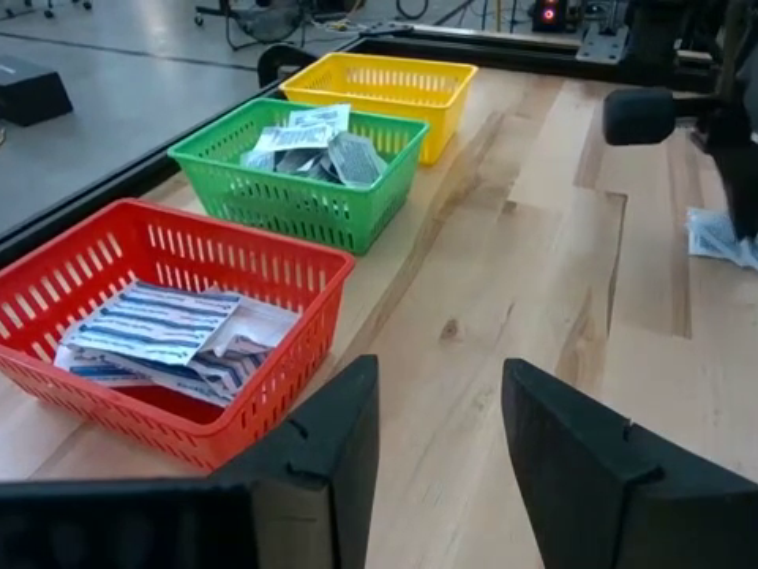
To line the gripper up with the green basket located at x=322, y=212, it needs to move 5.9 cm left.
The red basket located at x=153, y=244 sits 24.5 cm from the gripper's fingertips.
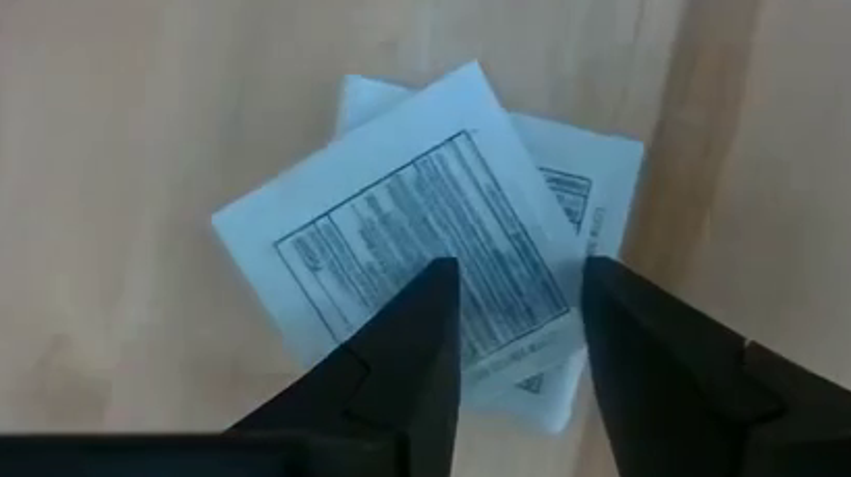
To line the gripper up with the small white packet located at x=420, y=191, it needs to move 1.9 cm left.
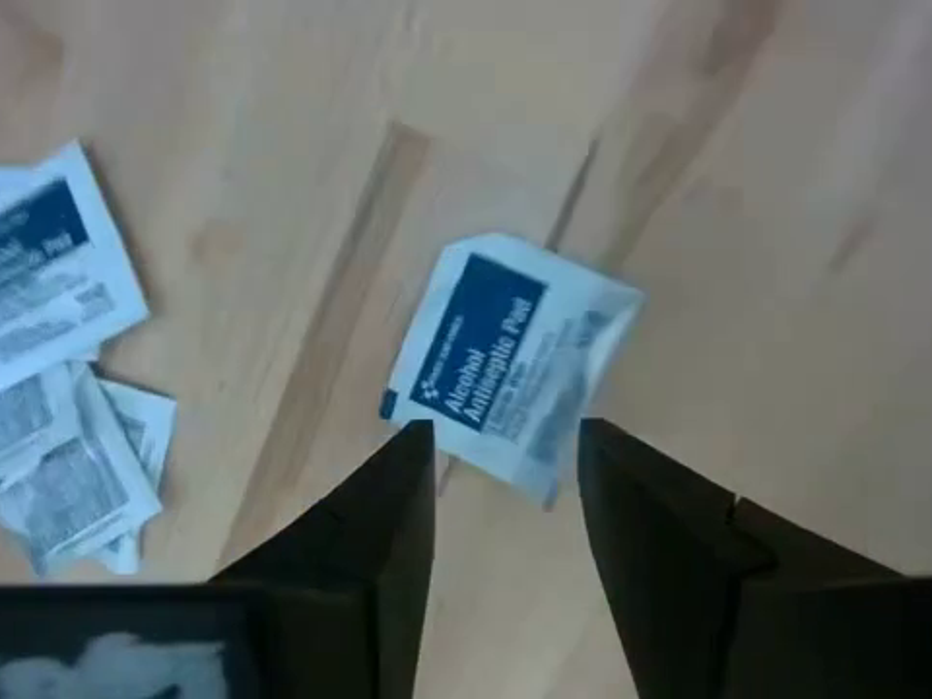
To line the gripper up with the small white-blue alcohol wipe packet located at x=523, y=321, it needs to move 0.3 cm right.
